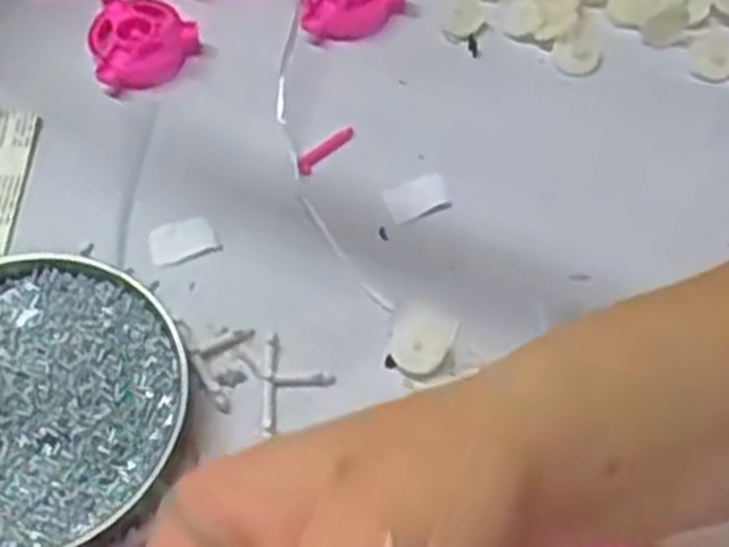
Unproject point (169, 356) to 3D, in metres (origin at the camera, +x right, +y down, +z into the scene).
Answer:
(-0.080, 0.034, 0.416)

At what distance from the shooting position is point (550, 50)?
516 millimetres

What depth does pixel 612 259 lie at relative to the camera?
1.518 ft

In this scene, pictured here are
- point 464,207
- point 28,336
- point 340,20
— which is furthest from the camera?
point 340,20

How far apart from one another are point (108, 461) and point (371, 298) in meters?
0.13

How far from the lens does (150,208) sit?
0.48m

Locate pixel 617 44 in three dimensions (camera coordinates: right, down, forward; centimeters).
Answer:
(12.6, -11.4, 52.3)

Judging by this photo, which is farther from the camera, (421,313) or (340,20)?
(340,20)

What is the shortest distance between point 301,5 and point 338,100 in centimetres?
5.9

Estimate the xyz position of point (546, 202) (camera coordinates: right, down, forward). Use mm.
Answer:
(84, -33, 478)

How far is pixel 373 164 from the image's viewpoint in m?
0.49

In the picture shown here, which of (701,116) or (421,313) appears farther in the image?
(701,116)

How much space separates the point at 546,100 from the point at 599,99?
0.03 metres

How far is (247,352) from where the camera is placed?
43.6 cm

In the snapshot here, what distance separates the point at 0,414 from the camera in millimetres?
412

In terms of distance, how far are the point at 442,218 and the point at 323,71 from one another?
104 millimetres

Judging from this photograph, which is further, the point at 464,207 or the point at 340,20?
the point at 340,20

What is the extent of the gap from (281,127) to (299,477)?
0.30m

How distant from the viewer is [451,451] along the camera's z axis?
0.22 meters

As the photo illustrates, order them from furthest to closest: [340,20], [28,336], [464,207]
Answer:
[340,20] → [464,207] → [28,336]

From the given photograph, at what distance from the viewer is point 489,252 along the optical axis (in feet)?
1.53

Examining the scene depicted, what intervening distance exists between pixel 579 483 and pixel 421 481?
0.185 ft

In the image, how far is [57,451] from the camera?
40.8 centimetres
